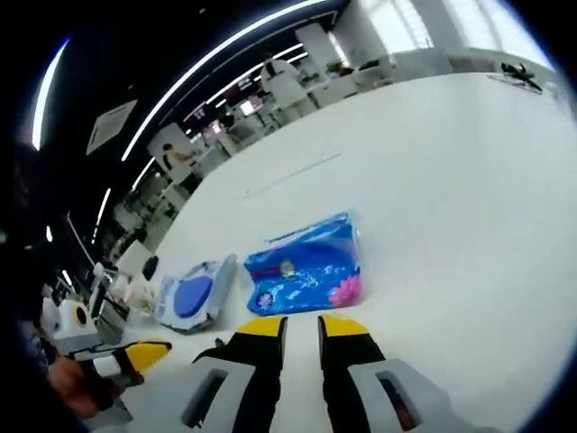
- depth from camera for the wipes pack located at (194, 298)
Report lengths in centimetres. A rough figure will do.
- about 25 cm
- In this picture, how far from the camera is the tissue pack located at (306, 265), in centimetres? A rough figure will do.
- about 20 cm
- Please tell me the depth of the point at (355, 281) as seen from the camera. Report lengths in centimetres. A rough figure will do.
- about 16 cm
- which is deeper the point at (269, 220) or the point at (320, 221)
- the point at (269, 220)
